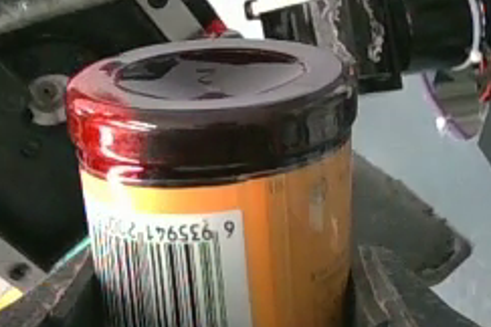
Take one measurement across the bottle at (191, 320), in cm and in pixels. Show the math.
Physical size ≈ 3.6 cm
Opposite edges: (108, 320), (344, 320)
Size in the image = 344 - 108 = 236 px
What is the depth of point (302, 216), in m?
0.113
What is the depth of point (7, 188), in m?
0.221
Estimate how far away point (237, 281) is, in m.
0.112
